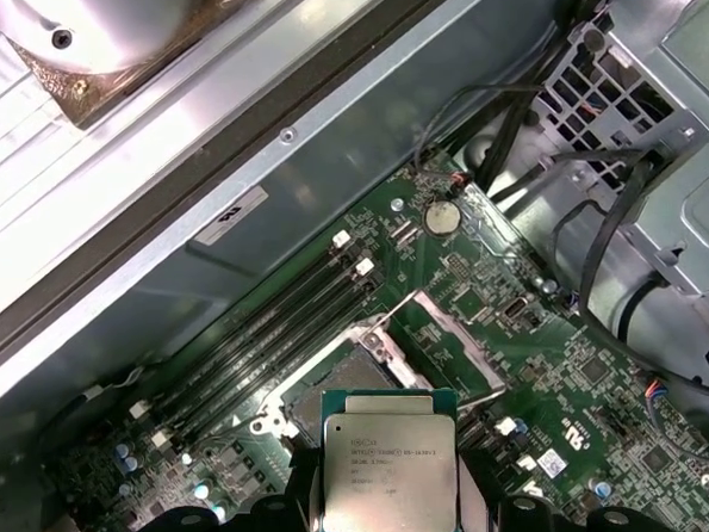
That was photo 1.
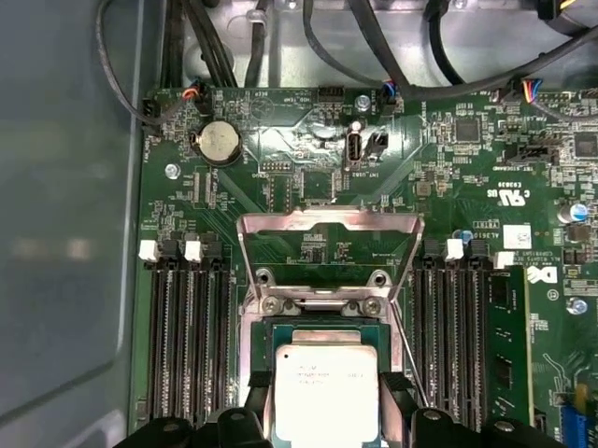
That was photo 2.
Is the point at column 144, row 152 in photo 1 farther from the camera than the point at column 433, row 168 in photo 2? yes
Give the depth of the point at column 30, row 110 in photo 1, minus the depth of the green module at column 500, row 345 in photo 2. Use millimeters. 167 millimeters
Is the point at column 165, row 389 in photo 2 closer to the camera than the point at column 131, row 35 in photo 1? yes
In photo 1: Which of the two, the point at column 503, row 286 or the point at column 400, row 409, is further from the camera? the point at column 503, row 286
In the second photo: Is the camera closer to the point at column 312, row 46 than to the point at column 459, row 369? no
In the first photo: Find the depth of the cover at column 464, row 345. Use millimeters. ~272 millimeters
